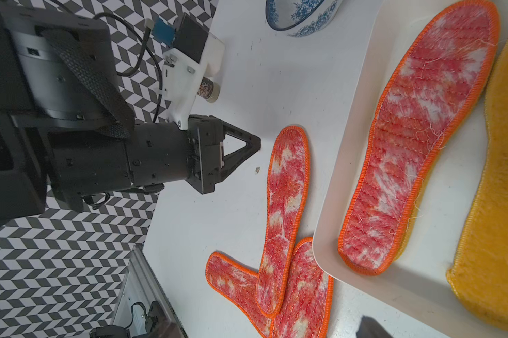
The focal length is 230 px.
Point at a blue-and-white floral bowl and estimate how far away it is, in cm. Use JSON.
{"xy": [301, 7], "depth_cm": 33.0}
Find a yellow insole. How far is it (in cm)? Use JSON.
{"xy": [504, 275], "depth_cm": 16.5}
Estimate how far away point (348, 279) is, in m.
0.218
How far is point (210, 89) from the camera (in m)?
0.460
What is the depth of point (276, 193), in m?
0.319
